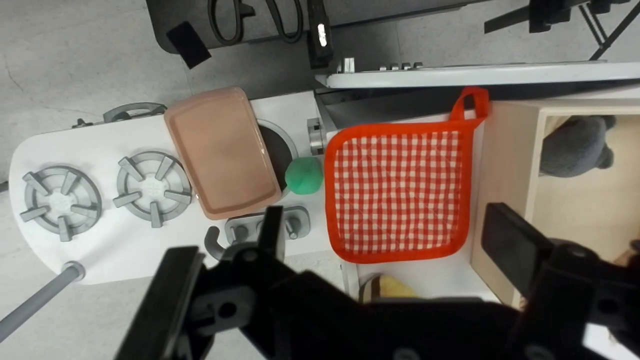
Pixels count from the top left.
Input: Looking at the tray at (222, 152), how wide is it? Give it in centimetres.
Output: 14.8 centimetres
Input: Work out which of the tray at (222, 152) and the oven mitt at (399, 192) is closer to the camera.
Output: The oven mitt
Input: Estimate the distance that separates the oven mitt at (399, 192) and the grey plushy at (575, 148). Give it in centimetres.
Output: 11.1 centimetres
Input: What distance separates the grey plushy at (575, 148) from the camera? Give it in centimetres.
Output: 21.0 centimetres
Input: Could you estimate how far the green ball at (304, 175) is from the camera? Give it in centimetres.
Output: 60.6 centimetres
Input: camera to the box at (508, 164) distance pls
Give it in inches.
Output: 9.1 inches
